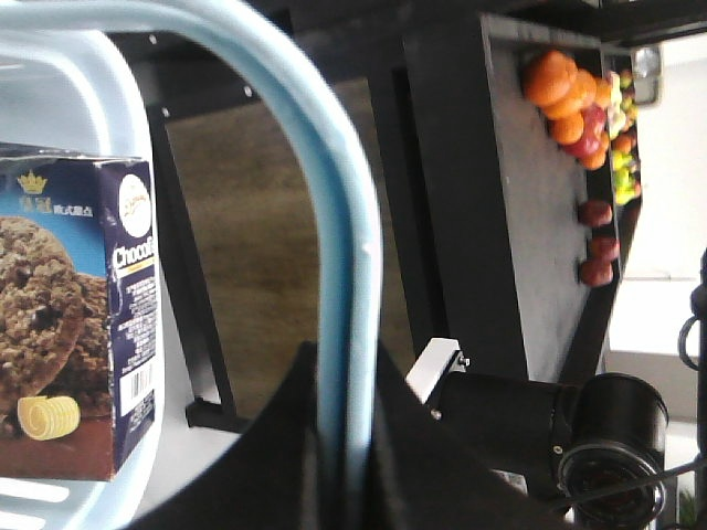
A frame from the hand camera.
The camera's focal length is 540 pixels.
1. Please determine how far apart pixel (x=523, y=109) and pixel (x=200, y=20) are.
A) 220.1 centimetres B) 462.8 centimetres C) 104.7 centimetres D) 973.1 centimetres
C)
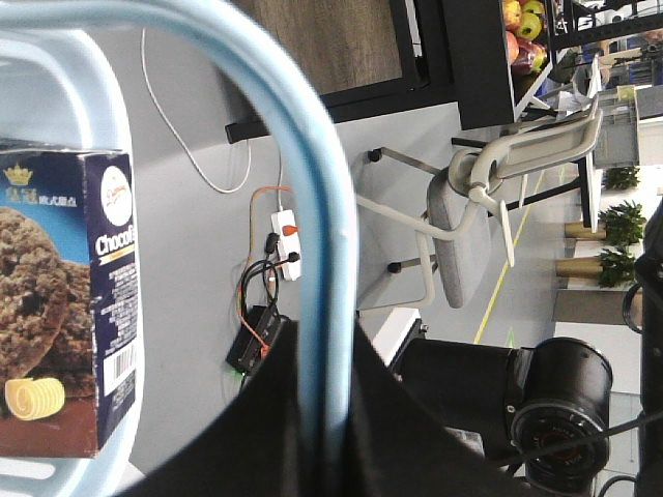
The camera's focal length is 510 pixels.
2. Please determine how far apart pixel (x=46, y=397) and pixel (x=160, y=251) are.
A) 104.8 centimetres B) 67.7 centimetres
A)
